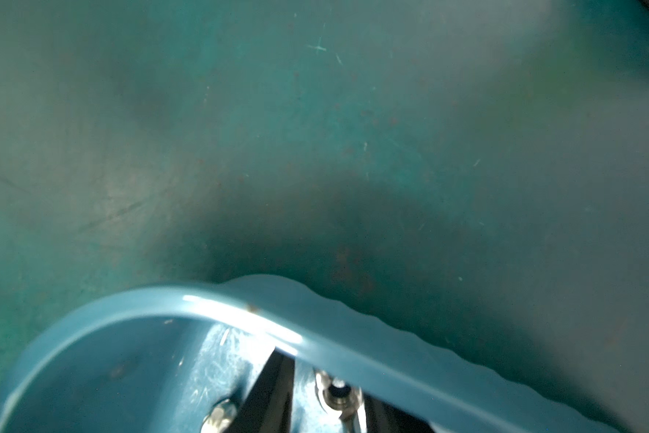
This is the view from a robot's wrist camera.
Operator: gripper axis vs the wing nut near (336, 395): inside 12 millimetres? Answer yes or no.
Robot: no
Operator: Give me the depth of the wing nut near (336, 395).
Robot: 107 millimetres from the camera.
